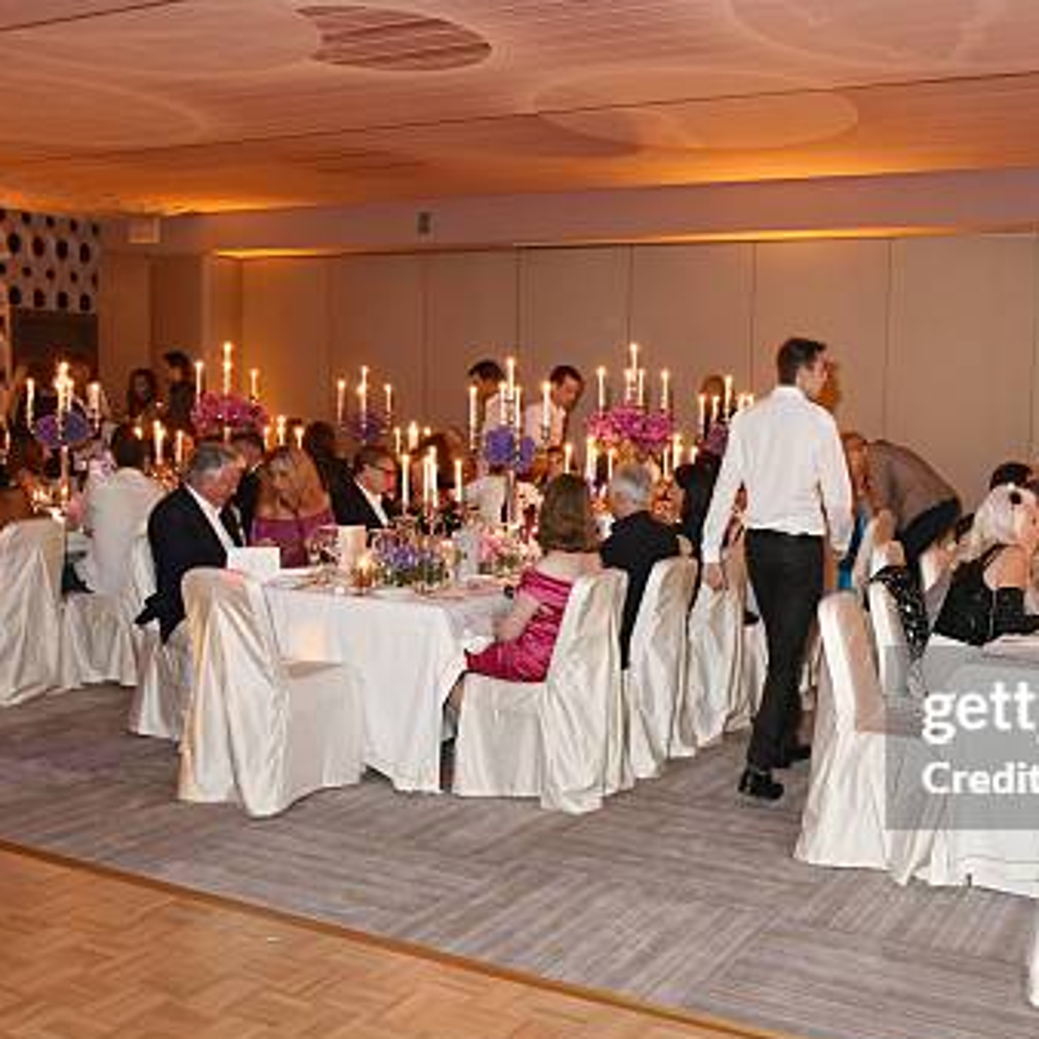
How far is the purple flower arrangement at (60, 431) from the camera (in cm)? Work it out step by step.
Edges: (34, 435), (95, 424)
Actual span ≈ 36.3 cm
Span in pixels = √((95 - 34)² + (435 - 424)²) = 62 px
Focal length ≈ 1360 px
Depth = focal length · actual span / span in pixels = 1360 · 36.3 / 62 = 796.3 cm
